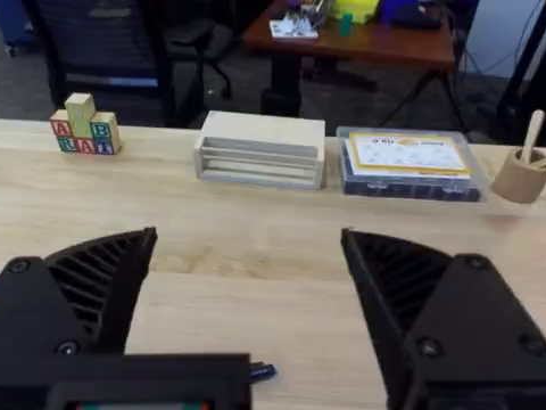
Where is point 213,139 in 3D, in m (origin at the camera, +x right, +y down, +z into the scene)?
(-0.087, -0.095, 0.599)

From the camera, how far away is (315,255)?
0.509 meters

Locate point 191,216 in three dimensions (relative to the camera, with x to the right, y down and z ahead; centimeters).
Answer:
(-10.9, 1.6, 54.8)

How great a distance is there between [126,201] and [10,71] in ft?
10.013

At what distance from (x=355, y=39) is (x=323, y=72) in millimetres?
1664

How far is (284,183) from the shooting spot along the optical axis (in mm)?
600

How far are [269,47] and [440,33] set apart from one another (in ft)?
1.985

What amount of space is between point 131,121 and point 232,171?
1057 mm

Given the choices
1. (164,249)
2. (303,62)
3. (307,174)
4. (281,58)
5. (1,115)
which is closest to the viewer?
(164,249)

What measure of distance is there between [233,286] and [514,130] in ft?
8.084

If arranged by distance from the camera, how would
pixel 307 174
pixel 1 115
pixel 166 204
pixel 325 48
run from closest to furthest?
pixel 166 204 → pixel 307 174 → pixel 325 48 → pixel 1 115

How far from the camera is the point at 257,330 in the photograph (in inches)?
16.92

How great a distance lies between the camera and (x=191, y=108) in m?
1.638

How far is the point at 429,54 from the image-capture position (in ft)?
4.383

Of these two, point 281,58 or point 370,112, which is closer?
point 281,58

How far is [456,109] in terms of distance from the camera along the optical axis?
2.438 m

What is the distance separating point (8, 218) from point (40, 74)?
2.876m

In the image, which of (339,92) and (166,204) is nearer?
(166,204)

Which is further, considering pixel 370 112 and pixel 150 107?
pixel 370 112

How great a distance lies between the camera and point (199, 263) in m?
0.490

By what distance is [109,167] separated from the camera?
61.8 centimetres

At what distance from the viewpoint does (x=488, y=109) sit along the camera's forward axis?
2.740 meters

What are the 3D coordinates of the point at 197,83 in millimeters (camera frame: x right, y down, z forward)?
(-297, -476, 1608)
